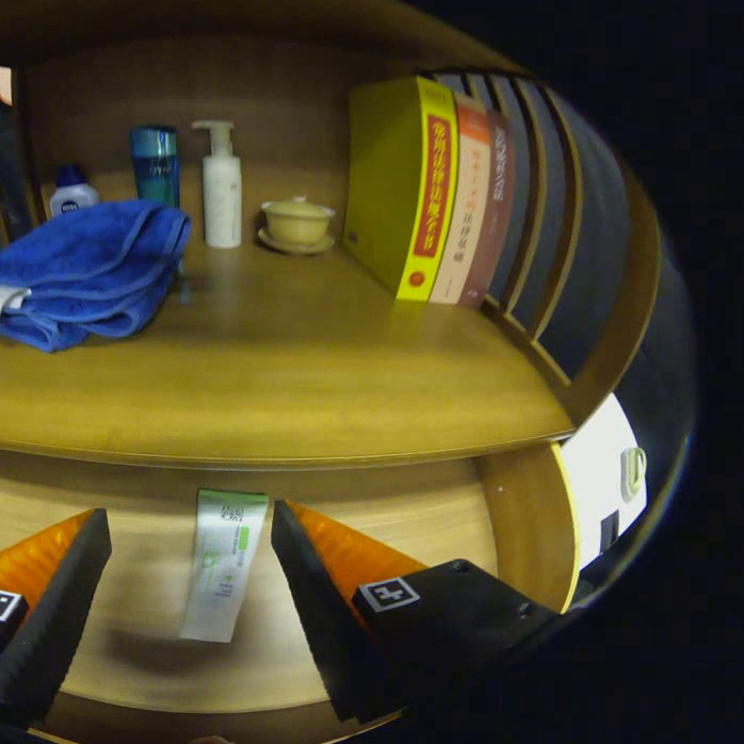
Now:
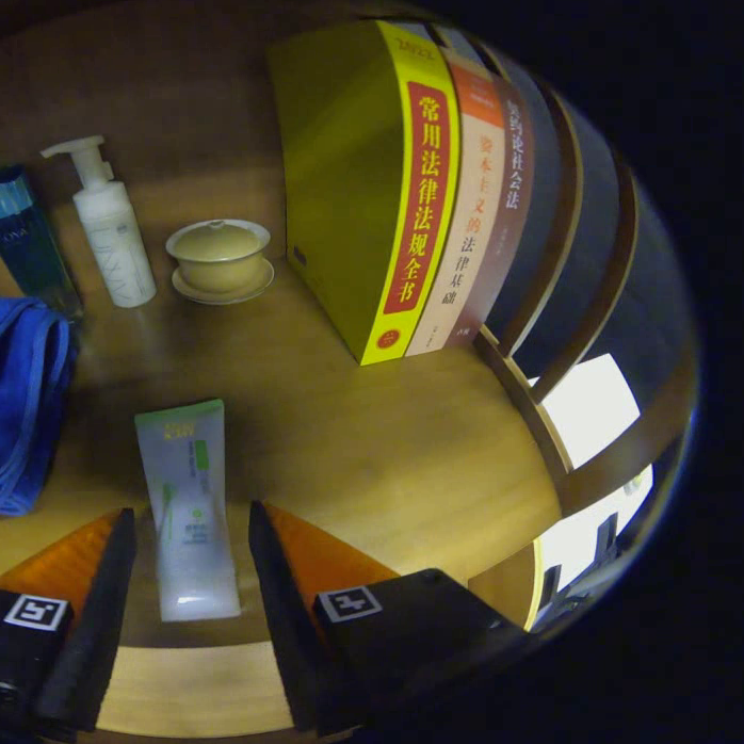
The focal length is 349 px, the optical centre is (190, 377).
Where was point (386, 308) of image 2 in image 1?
[414, 252]
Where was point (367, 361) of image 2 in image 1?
[401, 296]
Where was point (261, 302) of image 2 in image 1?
[321, 258]
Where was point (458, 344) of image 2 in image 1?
[470, 304]
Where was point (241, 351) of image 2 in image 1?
[308, 279]
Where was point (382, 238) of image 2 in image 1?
[411, 203]
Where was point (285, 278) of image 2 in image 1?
[339, 252]
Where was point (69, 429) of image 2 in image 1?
[171, 300]
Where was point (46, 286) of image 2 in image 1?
hidden
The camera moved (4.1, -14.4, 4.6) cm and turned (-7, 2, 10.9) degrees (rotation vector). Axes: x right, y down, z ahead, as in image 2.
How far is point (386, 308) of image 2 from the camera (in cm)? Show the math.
Match in image 1: (414, 252)
Lens distortion: too large to triangulate
Depth ≈ 18.7 cm
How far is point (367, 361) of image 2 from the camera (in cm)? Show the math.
Match in image 1: (401, 296)
Lens distortion: too large to triangulate
Depth ≈ 22.7 cm
